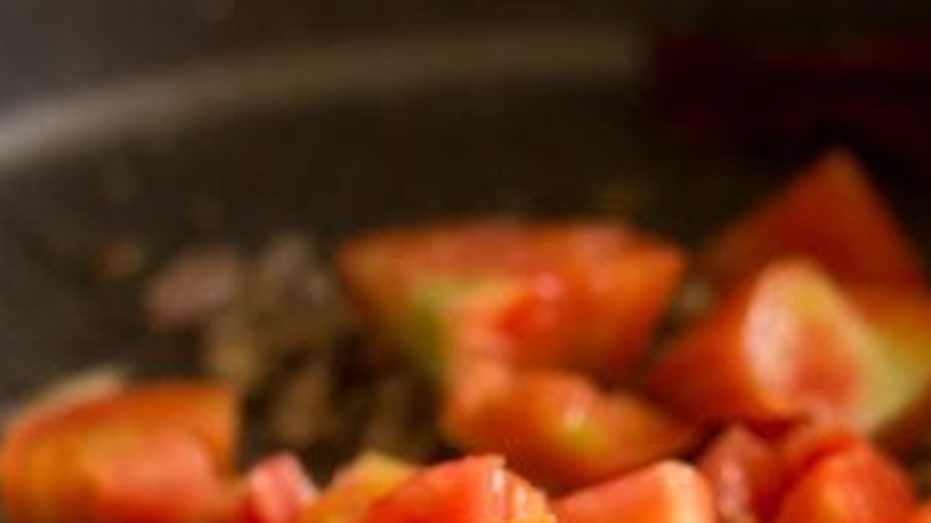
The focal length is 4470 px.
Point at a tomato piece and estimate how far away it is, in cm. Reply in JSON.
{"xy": [512, 293], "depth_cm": 55.9}
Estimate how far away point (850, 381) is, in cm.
55.3
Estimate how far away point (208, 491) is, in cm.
54.2
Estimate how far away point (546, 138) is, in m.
0.62
